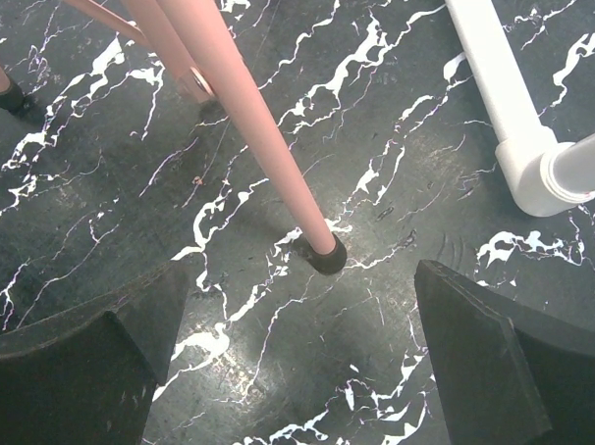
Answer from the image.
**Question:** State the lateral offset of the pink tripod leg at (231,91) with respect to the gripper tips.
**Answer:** Left 0.8 in

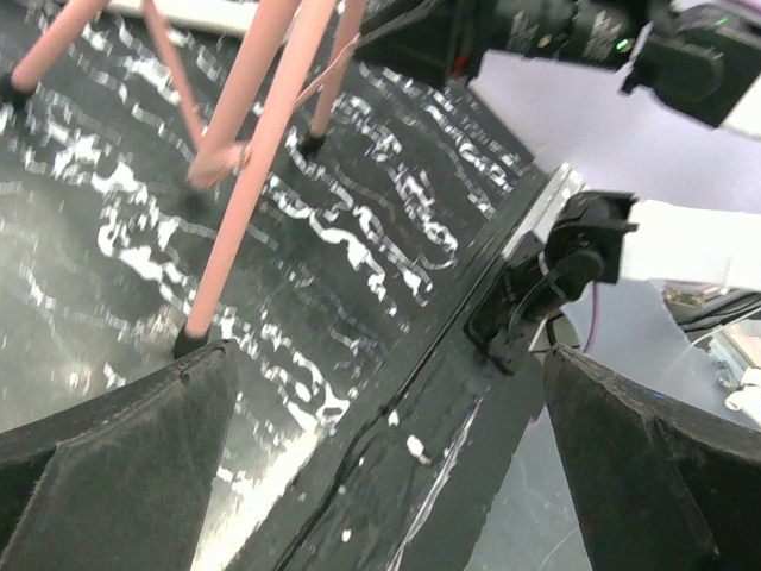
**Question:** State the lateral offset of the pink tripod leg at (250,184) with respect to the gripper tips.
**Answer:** Left 2.9 in

